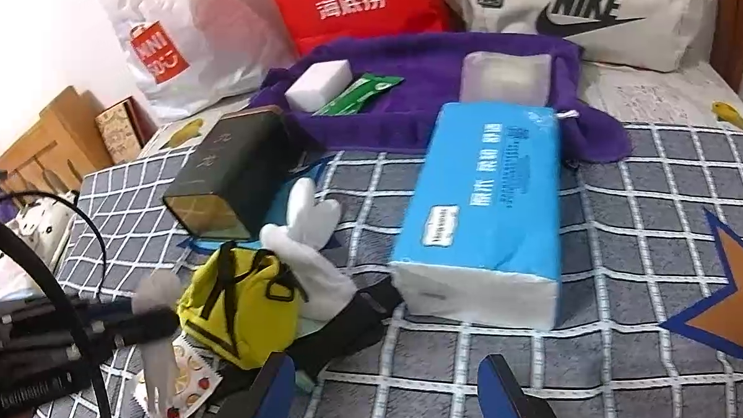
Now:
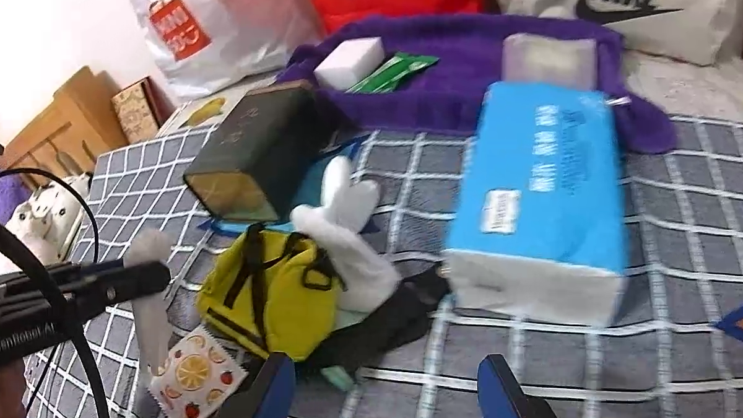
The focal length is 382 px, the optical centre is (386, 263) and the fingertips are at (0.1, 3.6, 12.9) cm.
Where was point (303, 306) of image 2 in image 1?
[268, 316]
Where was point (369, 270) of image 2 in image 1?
[329, 282]
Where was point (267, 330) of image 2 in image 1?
[237, 339]
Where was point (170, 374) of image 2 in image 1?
[153, 382]
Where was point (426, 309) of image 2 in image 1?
[380, 317]
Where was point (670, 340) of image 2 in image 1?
[614, 340]
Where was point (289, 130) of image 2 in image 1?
[259, 154]
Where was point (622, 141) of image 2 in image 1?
[571, 153]
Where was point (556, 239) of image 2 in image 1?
[492, 250]
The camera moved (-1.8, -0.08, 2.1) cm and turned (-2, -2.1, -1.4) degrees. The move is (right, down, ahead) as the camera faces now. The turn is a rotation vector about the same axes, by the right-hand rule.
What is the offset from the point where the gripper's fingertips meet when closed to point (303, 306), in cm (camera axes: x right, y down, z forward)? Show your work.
Match in image 1: (268, 316)
Lens distortion: too large to triangulate
Estimated depth ~ 20.1 cm
Right of the camera = (x - centre x) * depth / focal length = (303 - 386) * 20.1 / 382 = -4.4 cm
Down from the camera = (y - centre y) * depth / focal length = (306 - 263) * 20.1 / 382 = 2.3 cm
From the fingertips = (right, down, depth) - fingertips = (-4.4, 2.3, 20.1) - (0.1, 3.6, 12.9) = (-4.5, -1.3, 7.2) cm
Would closing now pinch that exact spot? no
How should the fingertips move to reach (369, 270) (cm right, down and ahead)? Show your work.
Match in image 1: (329, 282)
Lens distortion: small
Without the rotation = (329, 282) rotated by (2, 2.1, 1.4) degrees = (343, 267)
Disparity in x = 343 - 369 = -26 px
Pixels from centre = 343 - 386 = -43 px
Depth = (focal length * move right - pixels from centre * move ahead) / disparity = (382 * (-1.8) - (-43) * 2.1) / (-26) = (-687.6 - (-90.3)) / (-26) = -597.3 / (-26) = 23.0 cm
Right of the camera = (x - centre x) * depth / focal length = (369 - 386) * 23.0 / 382 = -1.0 cm
Down from the camera = (y - centre y) * depth / focal length = (270 - 263) * 23.0 / 382 = 0.4 cm
From the fingertips = (right, down, depth) - fingertips = (-1.0, 0.4, 23.0) - (0.1, 3.6, 12.9) = (-1.1, -3.2, 10.1) cm
Would closing now pinch that exact spot? no
